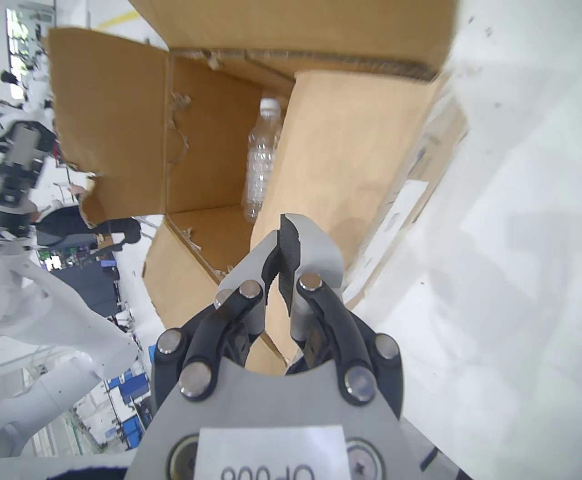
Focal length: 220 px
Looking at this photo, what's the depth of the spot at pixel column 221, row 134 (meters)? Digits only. 0.351
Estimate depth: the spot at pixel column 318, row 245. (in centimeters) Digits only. 9.9
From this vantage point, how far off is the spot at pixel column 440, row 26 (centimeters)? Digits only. 7.0
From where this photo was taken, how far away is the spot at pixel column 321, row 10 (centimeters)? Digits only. 9.4
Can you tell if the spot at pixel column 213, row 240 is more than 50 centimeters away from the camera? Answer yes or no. no
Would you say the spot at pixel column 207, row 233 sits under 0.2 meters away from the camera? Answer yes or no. no
